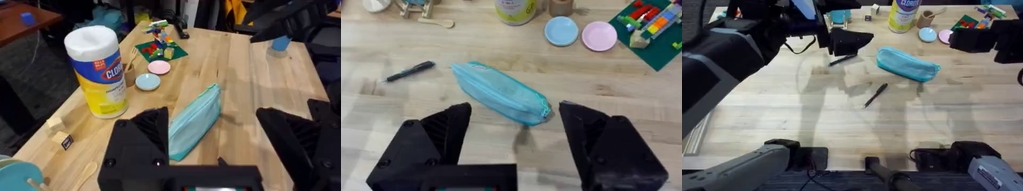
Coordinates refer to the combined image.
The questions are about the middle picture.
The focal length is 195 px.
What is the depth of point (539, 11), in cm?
51.6
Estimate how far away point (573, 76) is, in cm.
45.7
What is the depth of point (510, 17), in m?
0.48
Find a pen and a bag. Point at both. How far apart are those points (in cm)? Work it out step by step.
Pen: pixel (411, 71), depth ≈ 51.0 cm
Bag: pixel (500, 93), depth ≈ 37.3 cm
Offset in the image plane ≈ 25.0 cm
Depth offset = 51.0 - 37.3 = 13.7 cm
Distance = √(offset in the image plane² + depth offset²) = √(25.0² + 13.7²) = 28.5 cm
